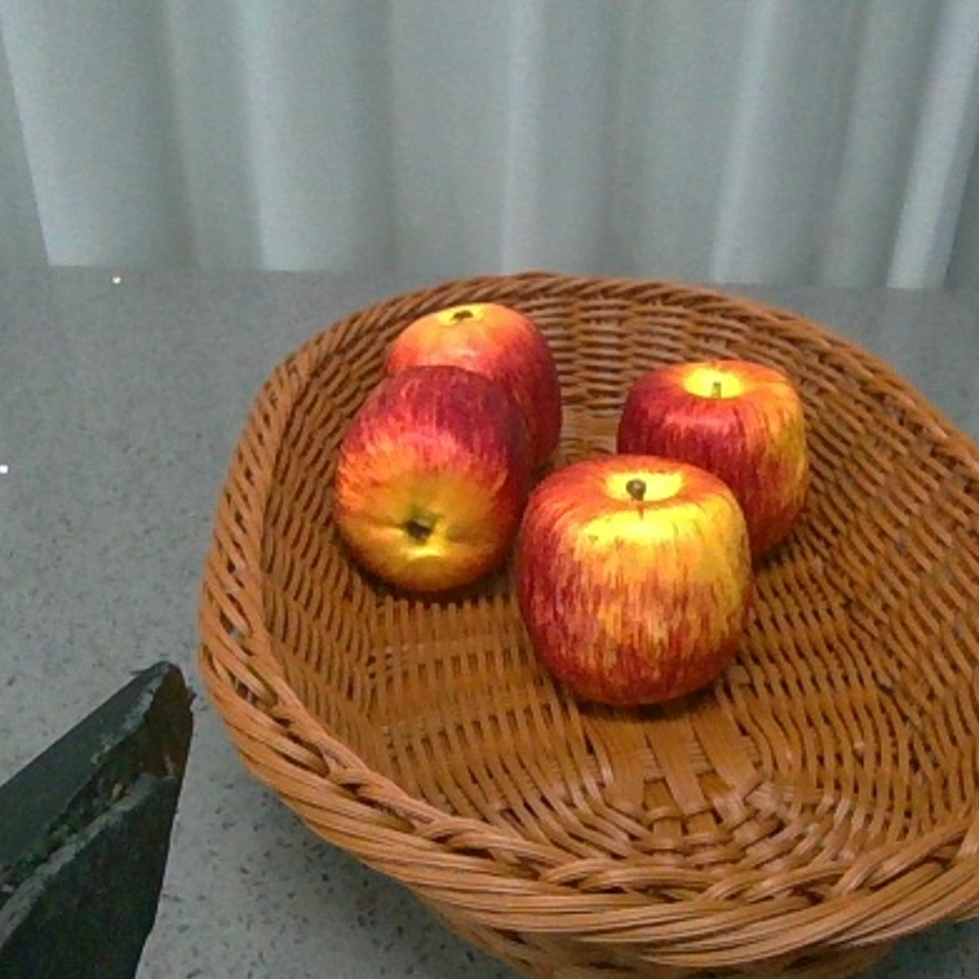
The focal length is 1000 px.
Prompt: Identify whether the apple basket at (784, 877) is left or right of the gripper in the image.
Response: right

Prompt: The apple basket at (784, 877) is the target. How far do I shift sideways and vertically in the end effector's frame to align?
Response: right: 42 mm and down: 84 mm

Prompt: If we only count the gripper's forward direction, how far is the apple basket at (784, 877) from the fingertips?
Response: 41 mm

